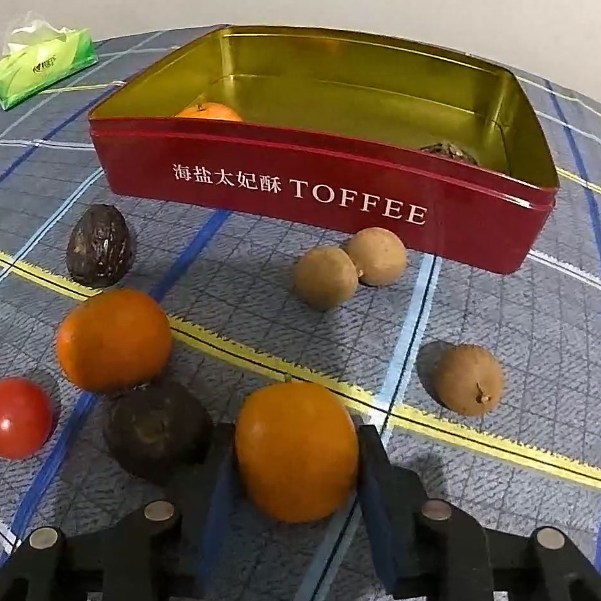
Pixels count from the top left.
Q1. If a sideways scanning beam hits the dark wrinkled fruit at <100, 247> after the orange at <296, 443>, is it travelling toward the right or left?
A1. left

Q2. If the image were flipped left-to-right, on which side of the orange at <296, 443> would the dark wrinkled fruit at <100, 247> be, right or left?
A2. right

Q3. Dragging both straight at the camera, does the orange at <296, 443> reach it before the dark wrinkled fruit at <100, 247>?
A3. yes

